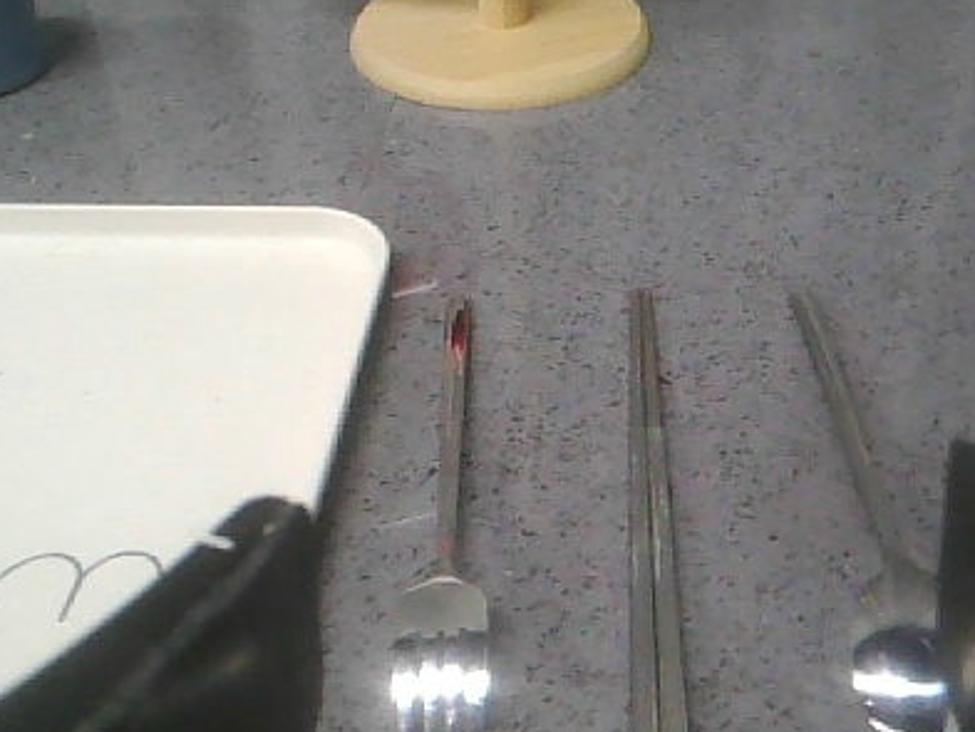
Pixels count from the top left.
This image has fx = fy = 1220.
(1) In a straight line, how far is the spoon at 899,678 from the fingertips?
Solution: 8.6 in
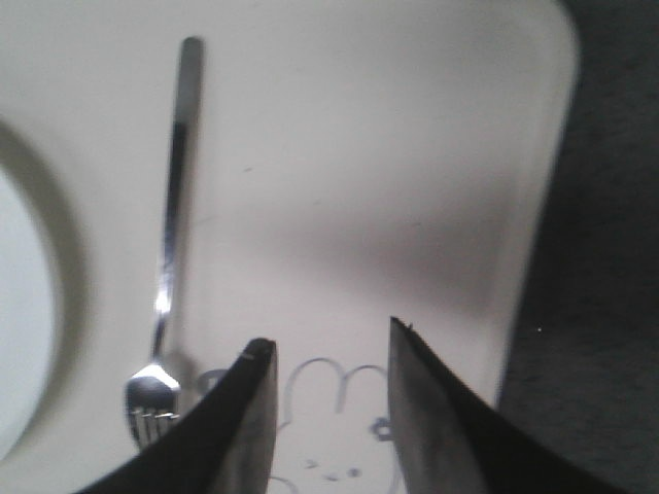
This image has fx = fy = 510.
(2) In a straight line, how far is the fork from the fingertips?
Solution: 5.2 in
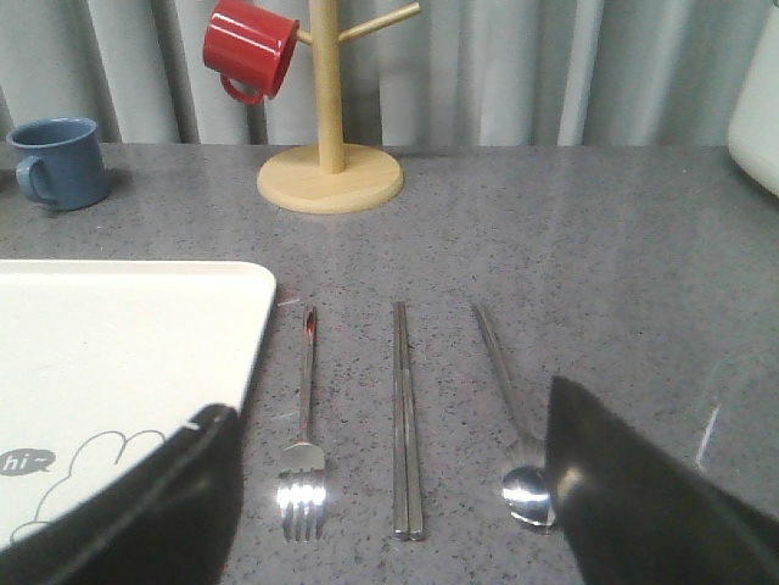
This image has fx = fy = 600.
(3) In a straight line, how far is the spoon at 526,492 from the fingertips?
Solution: 8.7 in
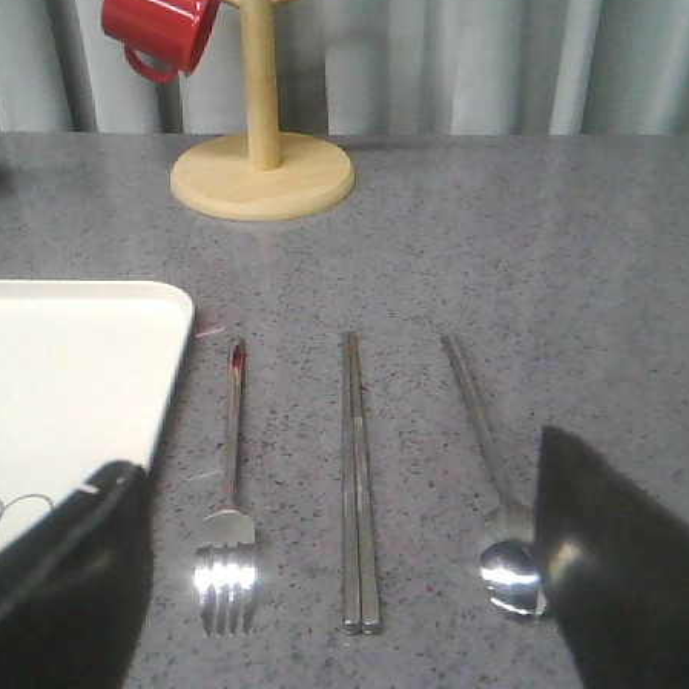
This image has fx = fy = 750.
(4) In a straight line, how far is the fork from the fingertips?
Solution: 8.6 in
